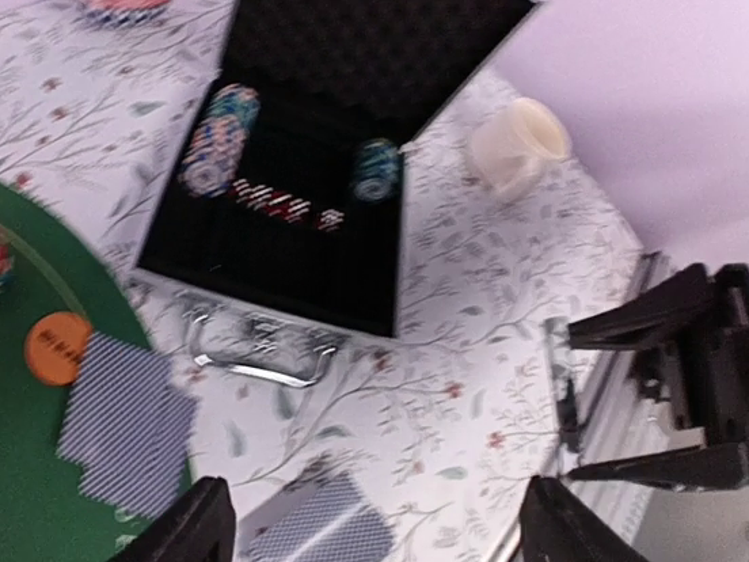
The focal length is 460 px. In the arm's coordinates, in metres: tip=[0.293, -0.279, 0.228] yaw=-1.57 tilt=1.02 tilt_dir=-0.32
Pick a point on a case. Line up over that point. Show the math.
Case: pixel (354, 44)
Where the gripper would land: (222, 492)
Gap right in the image ≈ 0.036 m
Gap up in the image ≈ 0.330 m
Image right, in the arm's axes = (cos(yaw), sin(yaw)) = (cos(-1.57), sin(-1.57)) = (0.001, -1.000)
Image up, in the arm's axes = (-sin(yaw), cos(yaw)) = (1.000, 0.001)
Move = gap right × image right + gap up × image up = 0.036 × (0.001, -1.000) + 0.330 × (1.000, 0.001) = (0.330, -0.036) m
Goal = tip + move = (0.293, -0.279) + (0.330, -0.036) = (0.623, -0.315) m
Length of the move = √(0.330² + (-0.036)²) = 0.332 m
Lined up before moving (within 0.02 m)? 0.332 ≥ 0.02, so no
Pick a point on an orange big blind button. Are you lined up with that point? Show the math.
Orange big blind button: pixel (56, 342)
Where the gripper would land: (222, 492)
Gap right in the image ≈ -0.125 m
Gap up in the image ≈ 0.078 m
Image right, in the arm's axes = (cos(yaw), sin(yaw)) = (cos(-1.57), sin(-1.57)) = (0.001, -1.000)
Image up, in the arm's axes = (-sin(yaw), cos(yaw)) = (1.000, 0.001)
Move = gap right × image right + gap up × image up = -0.125 × (0.001, -1.000) + 0.078 × (1.000, 0.001) = (0.078, 0.125) m
Goal = tip + move = (0.293, -0.279) + (0.078, 0.125) = (0.371, -0.154) m
Length of the move = √(0.078² + 0.125²) = 0.147 m
Lined up (within 0.02 m)? 0.147 ≥ 0.02, so no
